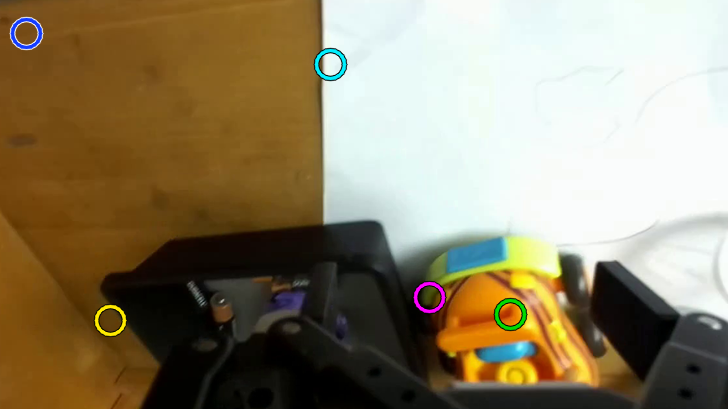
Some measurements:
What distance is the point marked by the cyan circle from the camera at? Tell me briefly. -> 0.213m.
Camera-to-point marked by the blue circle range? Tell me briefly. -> It's roughly 0.235m from the lens.
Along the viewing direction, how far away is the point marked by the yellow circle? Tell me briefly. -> It's about 0.381m away.
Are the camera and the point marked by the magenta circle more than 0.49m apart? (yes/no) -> no
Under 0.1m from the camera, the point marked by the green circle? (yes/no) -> no
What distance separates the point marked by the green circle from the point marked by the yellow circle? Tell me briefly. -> My estimate is 0.317m.
